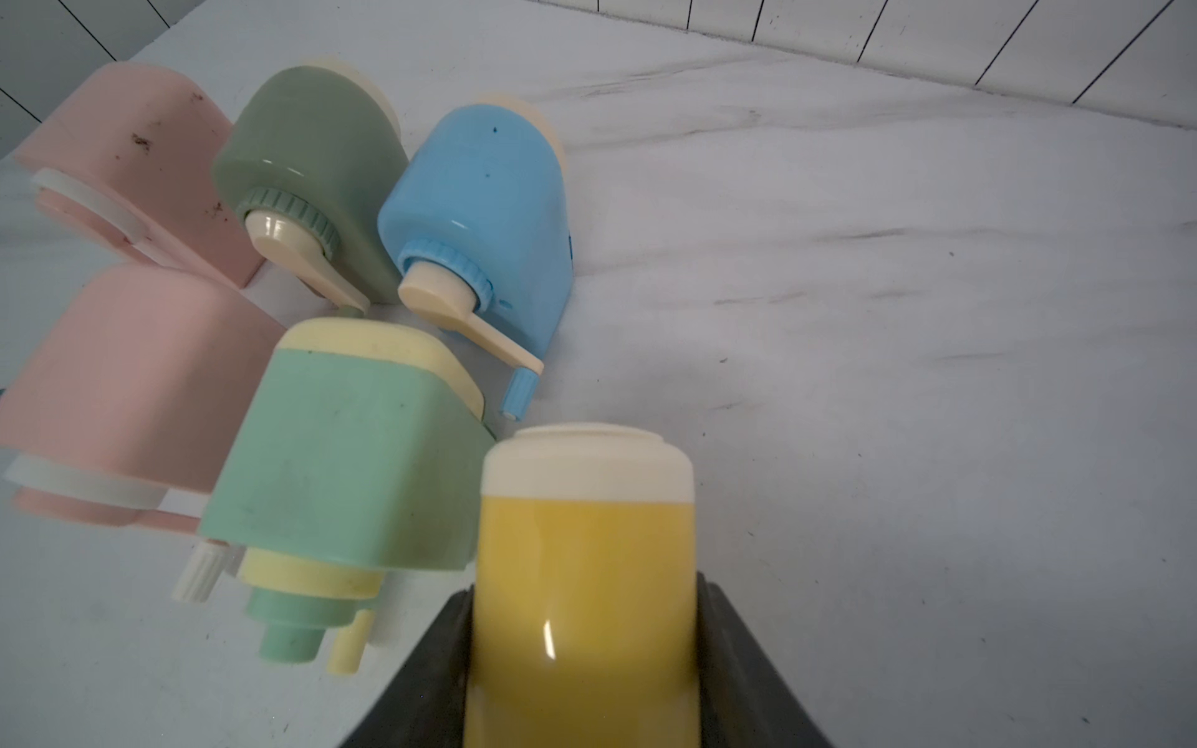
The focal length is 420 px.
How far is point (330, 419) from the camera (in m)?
0.111
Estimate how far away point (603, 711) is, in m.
0.069
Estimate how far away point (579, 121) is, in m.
0.273
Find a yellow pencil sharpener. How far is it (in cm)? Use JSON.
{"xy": [588, 569], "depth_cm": 7.2}
